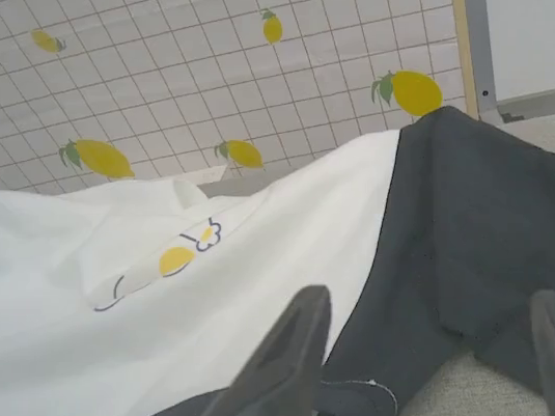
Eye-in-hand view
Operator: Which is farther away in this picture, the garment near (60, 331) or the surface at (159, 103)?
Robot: The surface at (159, 103).
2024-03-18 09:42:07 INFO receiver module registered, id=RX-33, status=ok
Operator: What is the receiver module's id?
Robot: The receiver module's id is RX-33.
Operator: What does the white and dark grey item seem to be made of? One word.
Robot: Fabric
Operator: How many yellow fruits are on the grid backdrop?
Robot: There are five yellow fruits on the grid backdrop.
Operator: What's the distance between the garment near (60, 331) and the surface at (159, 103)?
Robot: About 0.730m.
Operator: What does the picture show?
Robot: A rumpled white and dark grey piece of cloth lies in front of a grid-patterned backdrop with lemons, with dark gripper fingers at the bottom and right edges.
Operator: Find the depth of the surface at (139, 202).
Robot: About 0.365m.
